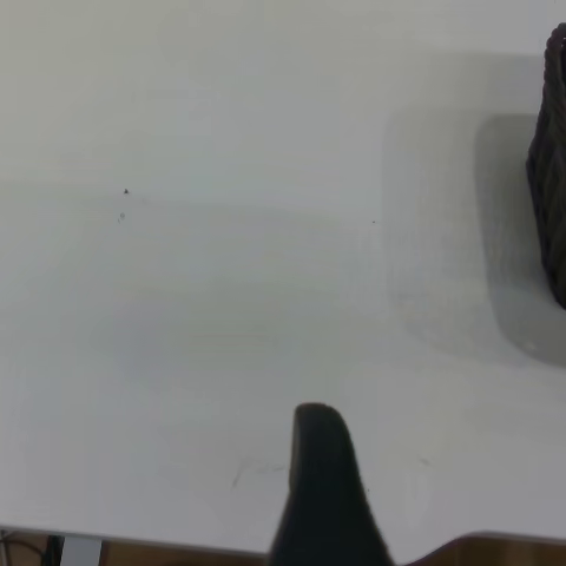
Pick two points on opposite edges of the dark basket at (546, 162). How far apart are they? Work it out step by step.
Physical span: about 14.5 cm
Edge pixels: (546, 47), (546, 275)
Span in the image = 275 - 47 = 228 px
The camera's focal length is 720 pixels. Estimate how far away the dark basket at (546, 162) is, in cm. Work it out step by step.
Depth = focal length * physical span / span in the image = 720 * 14.5 / 228 = 45.8 cm
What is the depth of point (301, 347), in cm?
45.3
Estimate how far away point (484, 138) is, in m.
0.534
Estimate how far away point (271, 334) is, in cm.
45.7
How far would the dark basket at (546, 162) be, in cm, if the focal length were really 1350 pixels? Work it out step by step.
Depth = focal length * physical span / span in the image = 1350 * 14.5 / 228 = 85.9 cm
